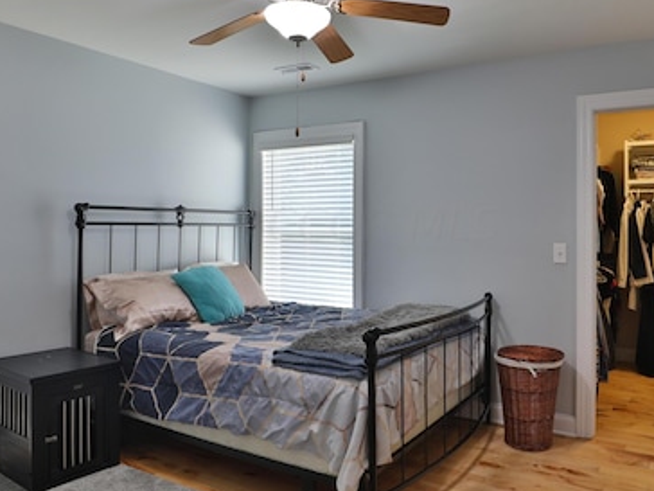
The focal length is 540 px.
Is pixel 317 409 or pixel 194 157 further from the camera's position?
pixel 194 157

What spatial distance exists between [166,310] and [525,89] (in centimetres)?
269

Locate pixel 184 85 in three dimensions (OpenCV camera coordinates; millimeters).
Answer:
(-1070, -1225, 4188)

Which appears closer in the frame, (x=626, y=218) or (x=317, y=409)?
(x=317, y=409)

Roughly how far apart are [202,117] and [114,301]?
1.66 m

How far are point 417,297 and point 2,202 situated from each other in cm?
263

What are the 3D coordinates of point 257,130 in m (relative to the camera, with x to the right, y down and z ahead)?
(-0.58, -1.00, 4.70)

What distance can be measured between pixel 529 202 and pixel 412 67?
1238mm

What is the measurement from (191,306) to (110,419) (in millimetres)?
817

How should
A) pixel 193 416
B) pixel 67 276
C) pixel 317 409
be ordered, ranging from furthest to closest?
1. pixel 67 276
2. pixel 193 416
3. pixel 317 409

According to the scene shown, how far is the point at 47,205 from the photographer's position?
341 cm

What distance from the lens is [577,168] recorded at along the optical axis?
10.5ft

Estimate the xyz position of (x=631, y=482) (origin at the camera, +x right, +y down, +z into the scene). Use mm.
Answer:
(1551, 1205, 2636)

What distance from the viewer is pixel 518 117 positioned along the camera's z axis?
11.2 ft

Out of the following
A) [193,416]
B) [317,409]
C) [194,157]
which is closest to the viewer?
[317,409]

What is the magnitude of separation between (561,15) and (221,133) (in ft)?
9.15

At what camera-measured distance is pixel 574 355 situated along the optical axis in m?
3.25

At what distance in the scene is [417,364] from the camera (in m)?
2.70

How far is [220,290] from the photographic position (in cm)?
371

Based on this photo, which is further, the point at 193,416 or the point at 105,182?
the point at 105,182

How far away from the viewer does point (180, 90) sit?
4165 mm

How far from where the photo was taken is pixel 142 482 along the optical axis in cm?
288

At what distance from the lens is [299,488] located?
2.81 m
